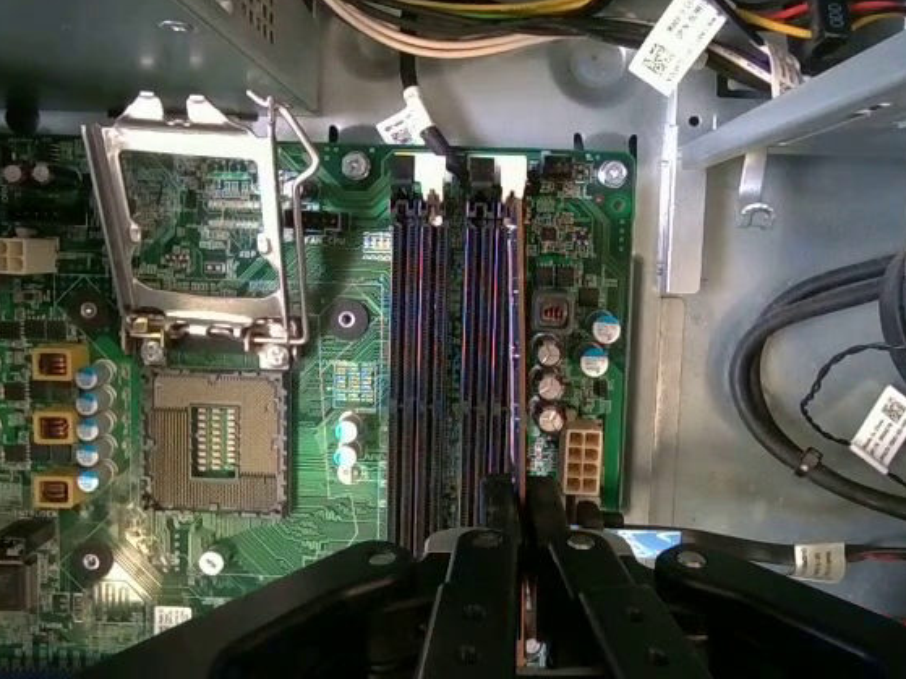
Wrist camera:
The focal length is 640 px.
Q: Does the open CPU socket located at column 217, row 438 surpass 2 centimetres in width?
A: Yes
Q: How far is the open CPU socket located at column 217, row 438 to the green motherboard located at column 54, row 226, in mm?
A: Approx. 76 millimetres
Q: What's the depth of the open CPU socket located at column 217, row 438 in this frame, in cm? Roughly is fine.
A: Approx. 18 centimetres
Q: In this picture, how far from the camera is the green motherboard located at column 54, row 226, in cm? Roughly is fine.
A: Approx. 18 centimetres
